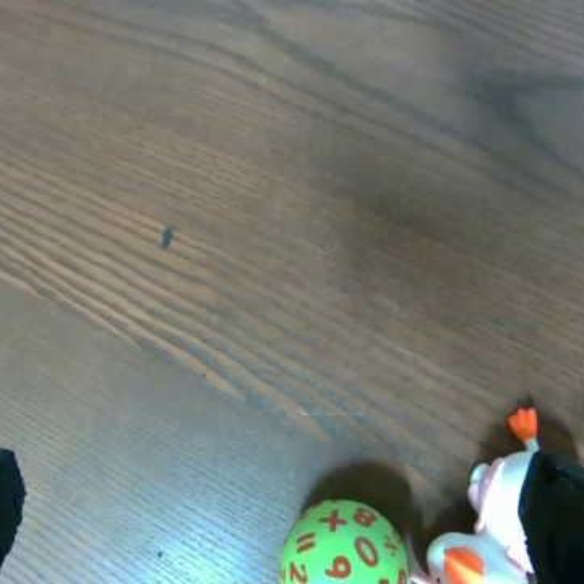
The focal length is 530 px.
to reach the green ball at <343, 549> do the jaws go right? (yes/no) Yes.
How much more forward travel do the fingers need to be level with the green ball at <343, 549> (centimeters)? 10.1
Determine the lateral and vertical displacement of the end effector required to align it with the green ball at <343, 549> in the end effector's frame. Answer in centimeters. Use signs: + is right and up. [3.9, -14.8]
